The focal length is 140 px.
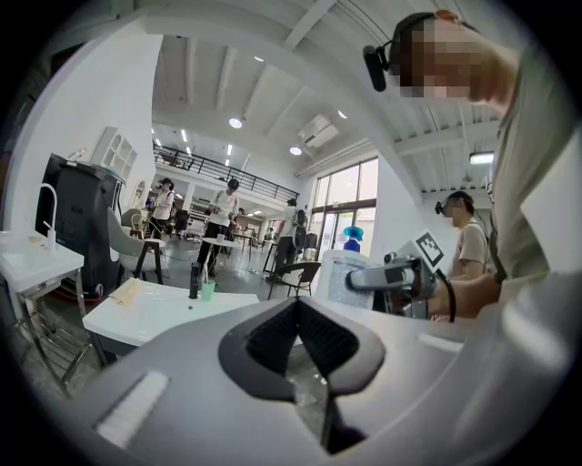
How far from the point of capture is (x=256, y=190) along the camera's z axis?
5.736m

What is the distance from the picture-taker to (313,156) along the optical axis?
5.537m

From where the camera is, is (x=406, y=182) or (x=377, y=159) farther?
(x=377, y=159)

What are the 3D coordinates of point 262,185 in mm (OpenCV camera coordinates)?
(-1415, -2076, 5815)

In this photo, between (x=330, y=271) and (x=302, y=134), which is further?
(x=302, y=134)

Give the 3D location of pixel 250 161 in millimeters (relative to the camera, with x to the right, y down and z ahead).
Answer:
(-1914, -3085, 5470)

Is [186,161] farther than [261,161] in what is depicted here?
No

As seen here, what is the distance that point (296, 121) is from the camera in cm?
421.3

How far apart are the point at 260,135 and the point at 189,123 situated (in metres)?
2.937

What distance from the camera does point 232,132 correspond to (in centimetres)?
454.6

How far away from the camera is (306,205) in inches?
242.94

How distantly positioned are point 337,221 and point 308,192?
2158 mm

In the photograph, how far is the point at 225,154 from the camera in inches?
203.42

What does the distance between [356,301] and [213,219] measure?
2.309 metres

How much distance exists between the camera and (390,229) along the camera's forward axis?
3.045 metres

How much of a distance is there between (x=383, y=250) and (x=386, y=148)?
2.487 metres

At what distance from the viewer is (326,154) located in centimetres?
498.7

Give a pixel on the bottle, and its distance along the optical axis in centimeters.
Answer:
[346, 272], 18.1 centimeters
